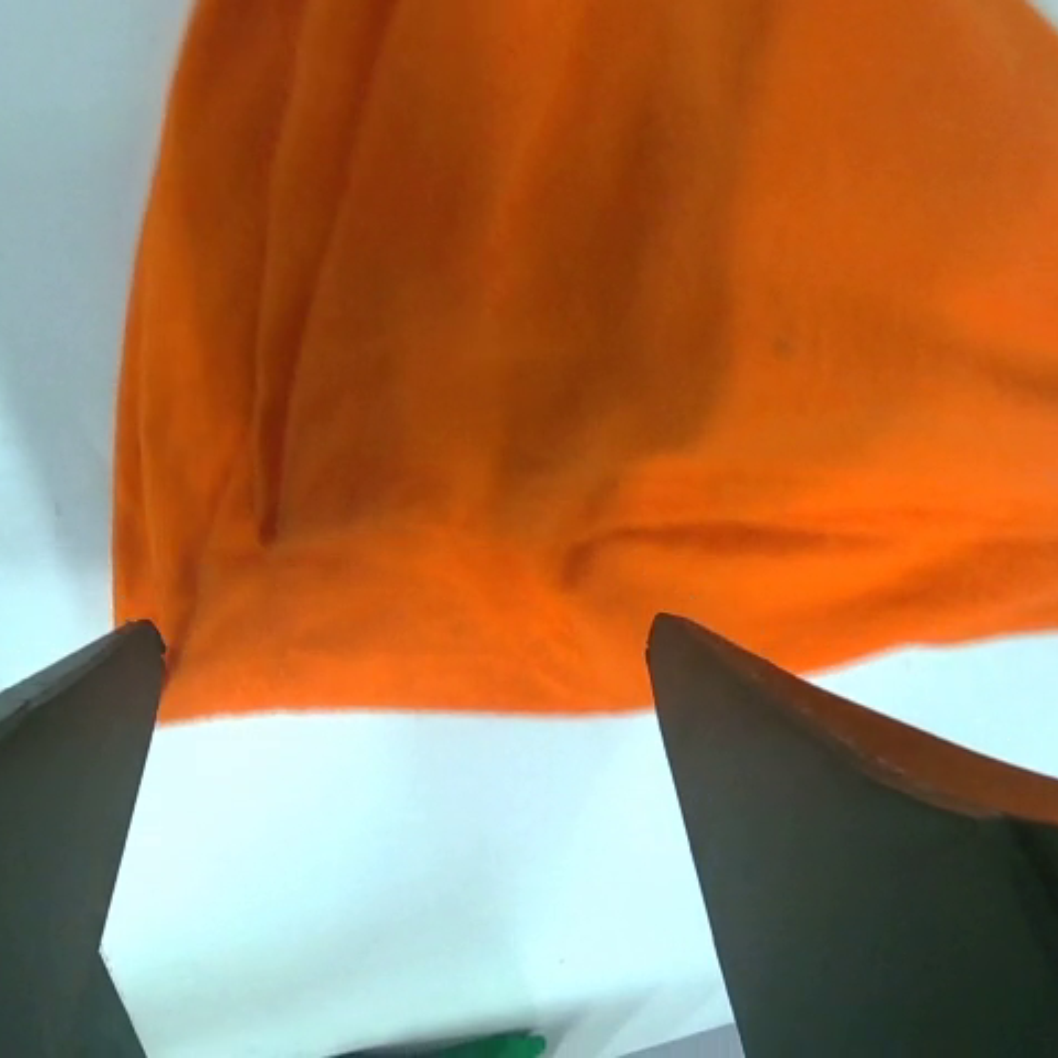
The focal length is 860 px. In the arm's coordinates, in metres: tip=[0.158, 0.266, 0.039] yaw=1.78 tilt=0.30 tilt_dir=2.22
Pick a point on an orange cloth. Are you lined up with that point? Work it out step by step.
Orange cloth: pixel (556, 320)
Spot straight below the gripper: (373, 558)
Error right in the image ≈ 0.025 m
Error up in the image ≈ 0.054 m
Image right, in the arm's axes = (cos(yaw), sin(yaw)) = (cos(1.78), sin(1.78)) = (-0.208, 0.978)
Image up, in the arm's axes = (-sin(yaw), cos(yaw)) = (-0.978, -0.208)
Move = error right × image right + error up × image up = 0.025 × (-0.208, 0.978) + 0.054 × (-0.978, -0.208) = (-0.058, 0.013) m
Target = tip + move = (0.158, 0.266) + (-0.058, 0.013) = (0.100, 0.279) m
Distance to move = √((-0.058)² + 0.013²) = 0.059 m
Lined up (within 0.02 m)? 0.059 ≥ 0.02, so no
